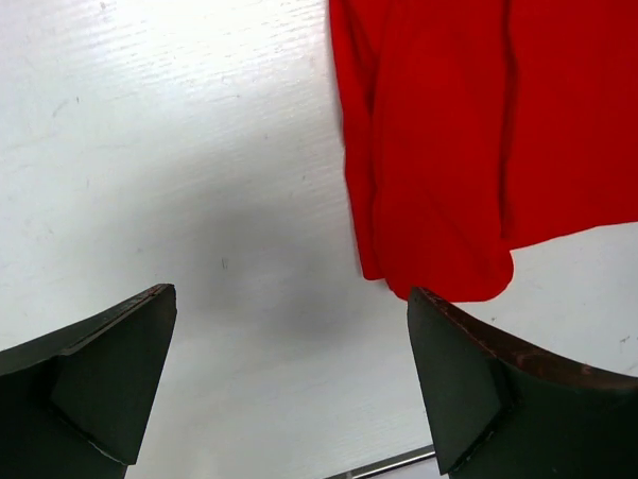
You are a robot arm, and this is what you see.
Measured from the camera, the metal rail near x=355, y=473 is 329 millimetres away.
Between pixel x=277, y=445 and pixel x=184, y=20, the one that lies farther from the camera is pixel x=277, y=445.
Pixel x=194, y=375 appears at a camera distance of 274 millimetres.
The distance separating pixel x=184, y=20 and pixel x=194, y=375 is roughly 211 millimetres.
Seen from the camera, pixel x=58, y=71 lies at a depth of 198 millimetres.
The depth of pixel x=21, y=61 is 194 millimetres.
